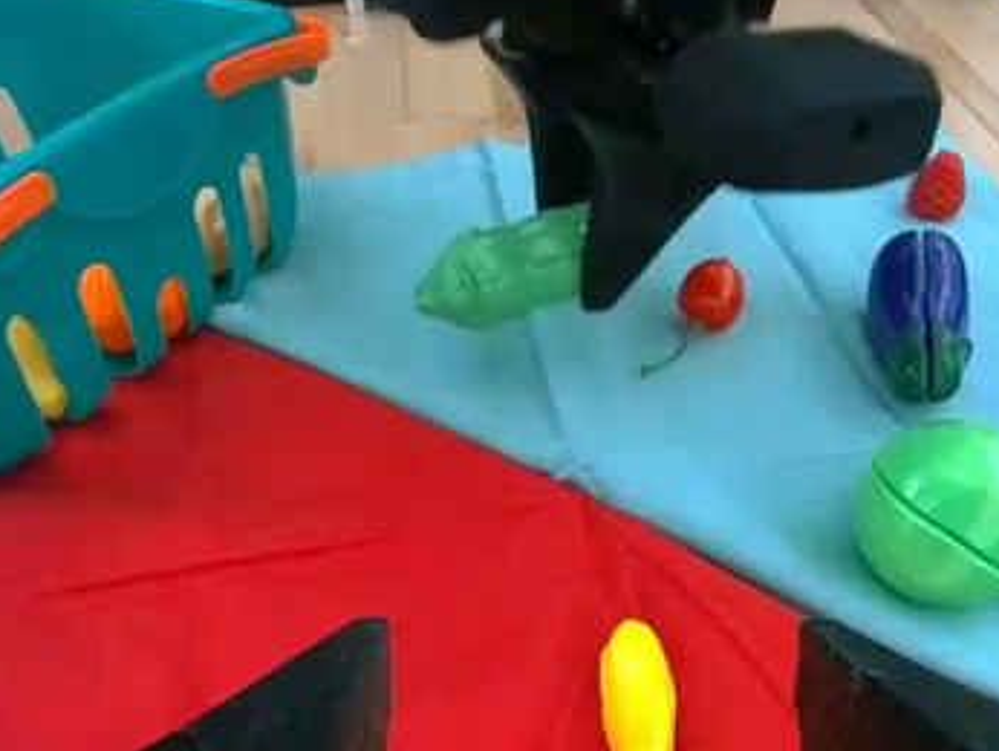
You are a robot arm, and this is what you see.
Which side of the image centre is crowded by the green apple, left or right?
right

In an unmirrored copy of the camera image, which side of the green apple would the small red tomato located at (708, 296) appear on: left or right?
left

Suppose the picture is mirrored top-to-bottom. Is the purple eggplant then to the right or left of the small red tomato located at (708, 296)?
right

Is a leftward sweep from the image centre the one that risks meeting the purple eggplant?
no

